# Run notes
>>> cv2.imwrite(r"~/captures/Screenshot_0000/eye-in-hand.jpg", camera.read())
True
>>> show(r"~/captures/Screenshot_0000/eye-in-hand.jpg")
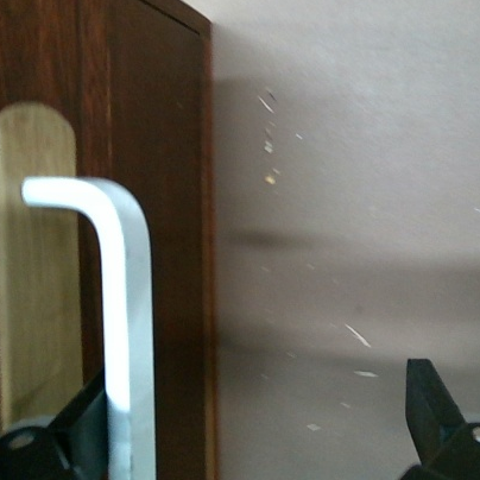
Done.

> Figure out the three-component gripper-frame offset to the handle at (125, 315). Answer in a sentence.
The end effector reaches the handle at (125, 315) with its fingertips after moving 3.7 cm left, 3.5 cm up and 3.8 cm back.
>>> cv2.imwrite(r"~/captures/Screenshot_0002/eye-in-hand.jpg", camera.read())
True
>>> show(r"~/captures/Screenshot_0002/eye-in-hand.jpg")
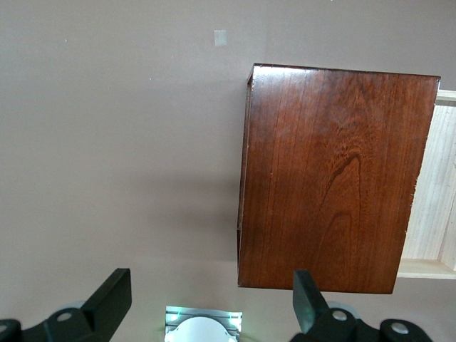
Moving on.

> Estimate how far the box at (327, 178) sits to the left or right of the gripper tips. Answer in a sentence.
The horizontal offset in the image from the tool tip to the box at (327, 178) is 15.2 cm right.
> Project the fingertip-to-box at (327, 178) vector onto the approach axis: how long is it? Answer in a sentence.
The remaining forward travel before the fingers are even with the box at (327, 178) is 24.5 cm.
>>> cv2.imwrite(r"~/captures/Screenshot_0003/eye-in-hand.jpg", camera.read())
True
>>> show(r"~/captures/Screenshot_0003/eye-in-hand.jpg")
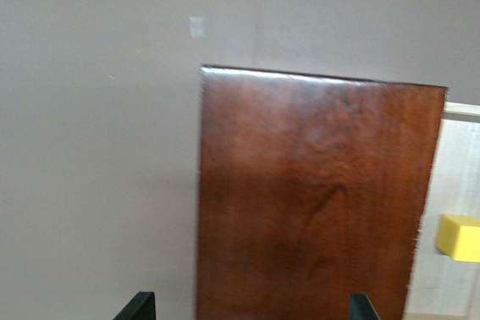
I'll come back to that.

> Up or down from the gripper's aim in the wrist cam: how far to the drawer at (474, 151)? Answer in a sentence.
According to the wrist camera, the drawer at (474, 151) sits relative to the claw's center line at 7.7 cm up.
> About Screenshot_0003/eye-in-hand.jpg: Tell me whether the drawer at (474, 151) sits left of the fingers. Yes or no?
No.
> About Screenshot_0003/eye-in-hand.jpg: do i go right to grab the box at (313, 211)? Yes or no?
Yes.
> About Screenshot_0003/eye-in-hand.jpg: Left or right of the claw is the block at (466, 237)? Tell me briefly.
Measured against the claw, the block at (466, 237) lies right.
